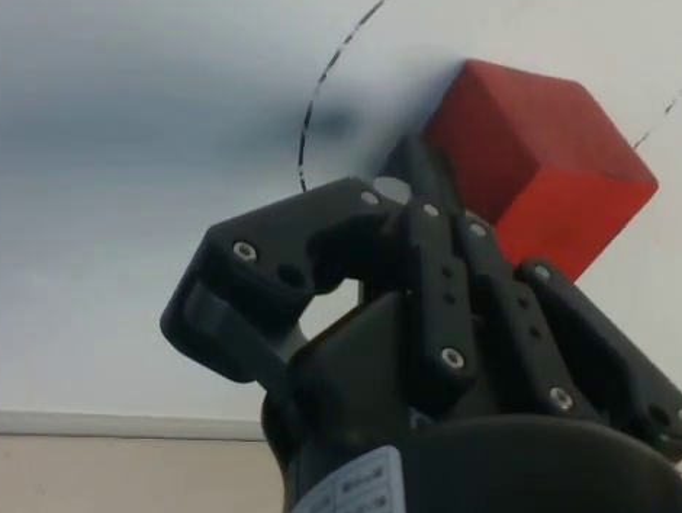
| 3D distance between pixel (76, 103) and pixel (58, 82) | 9 millimetres |
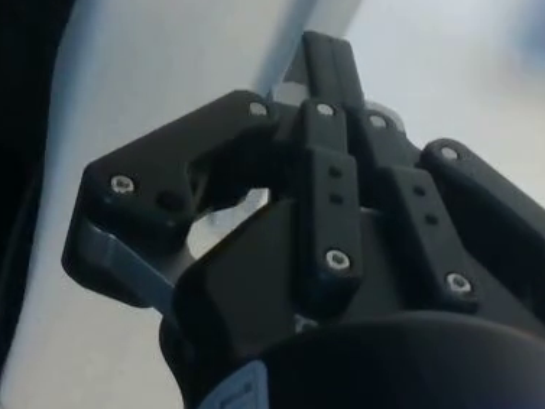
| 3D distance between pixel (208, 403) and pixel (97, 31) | 286 millimetres |
